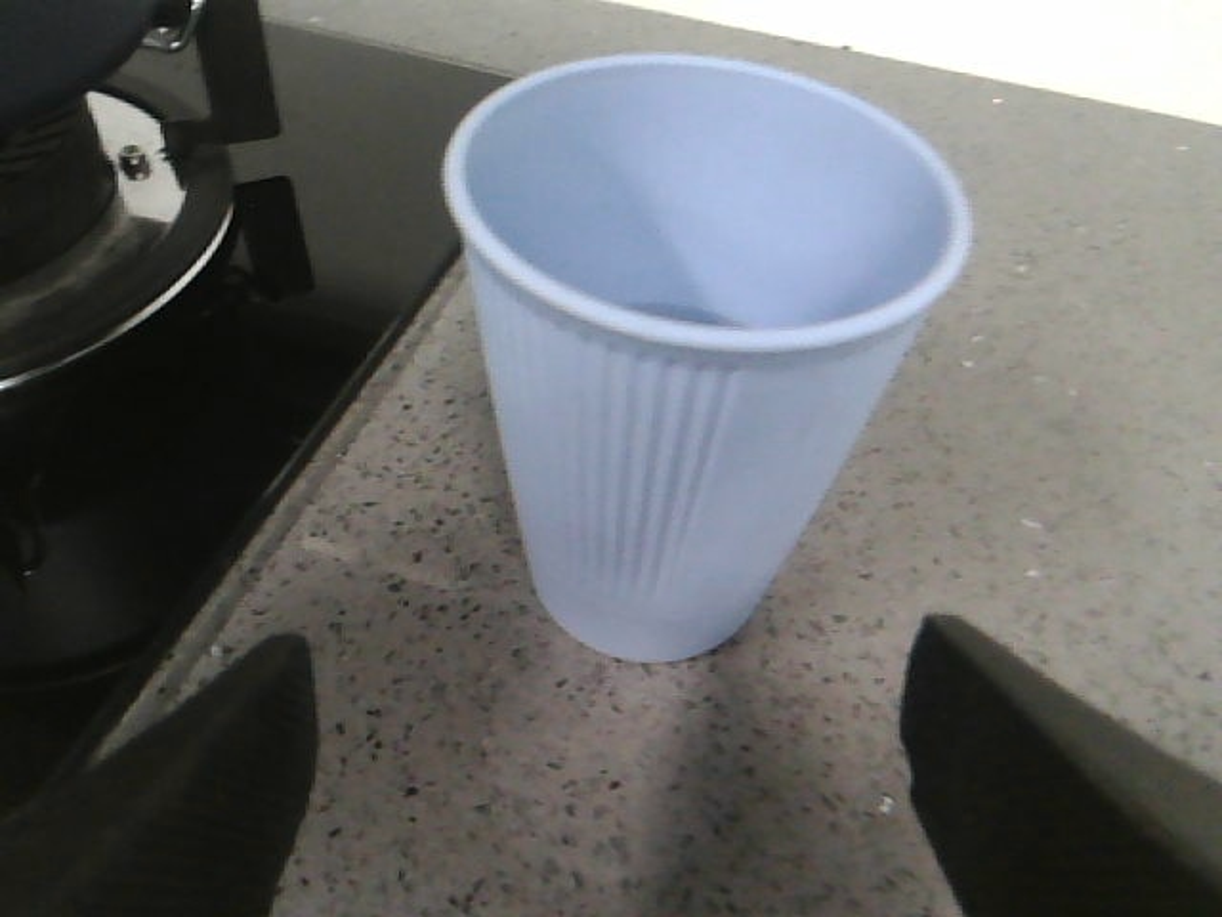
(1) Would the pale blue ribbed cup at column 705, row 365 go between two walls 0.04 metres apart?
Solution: no
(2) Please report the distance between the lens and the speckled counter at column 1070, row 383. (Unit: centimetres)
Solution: 28.5 centimetres or so.
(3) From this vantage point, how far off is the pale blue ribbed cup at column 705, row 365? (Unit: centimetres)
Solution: Maybe 12.8 centimetres.
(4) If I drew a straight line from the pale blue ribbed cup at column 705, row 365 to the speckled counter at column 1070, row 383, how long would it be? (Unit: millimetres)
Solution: About 201 millimetres apart.
